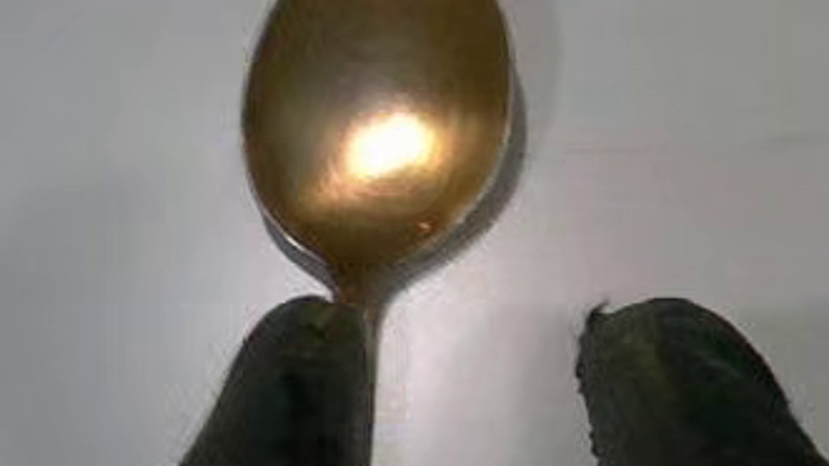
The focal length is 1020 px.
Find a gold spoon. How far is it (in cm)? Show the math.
Pixel: (381, 73)
Edge pixels: (278, 1), (486, 189)
Apparent span = √((486 - 278)² + (189 - 1)²) = 280 px
Real span ≈ 4.2 cm
Distance = focal length × real span / apparent span = 1020 × 4.2 / 280 = 15.3 cm
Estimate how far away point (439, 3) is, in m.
0.15
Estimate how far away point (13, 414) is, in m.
0.13
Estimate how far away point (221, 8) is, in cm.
15.6
